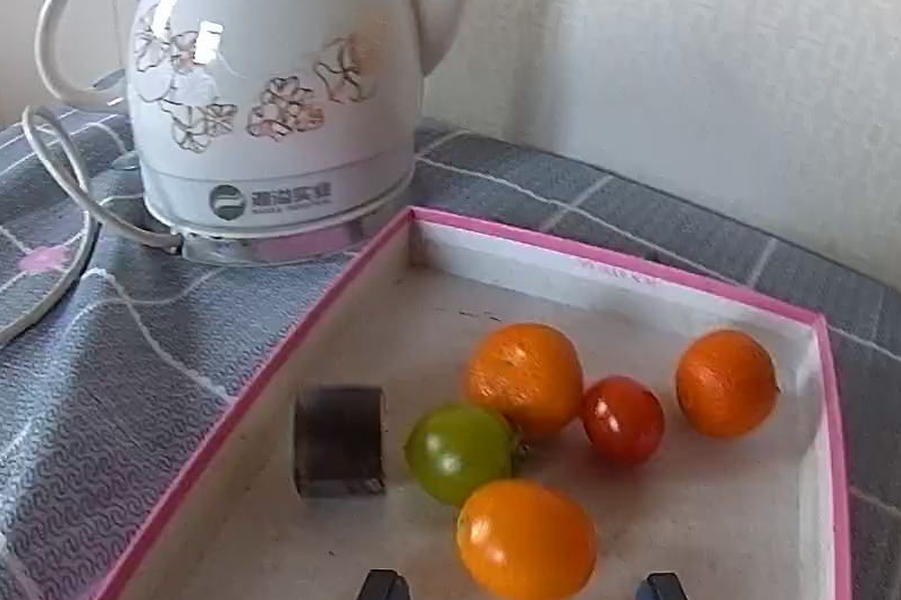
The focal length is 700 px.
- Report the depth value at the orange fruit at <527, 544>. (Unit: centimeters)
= 17.2
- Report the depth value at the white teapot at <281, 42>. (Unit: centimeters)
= 24.7
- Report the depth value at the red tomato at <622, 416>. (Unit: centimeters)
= 22.7
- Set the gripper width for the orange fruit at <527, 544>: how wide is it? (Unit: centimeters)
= 3.8
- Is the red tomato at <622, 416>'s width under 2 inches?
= Yes.
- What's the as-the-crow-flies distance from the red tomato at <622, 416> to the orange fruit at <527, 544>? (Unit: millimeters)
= 70
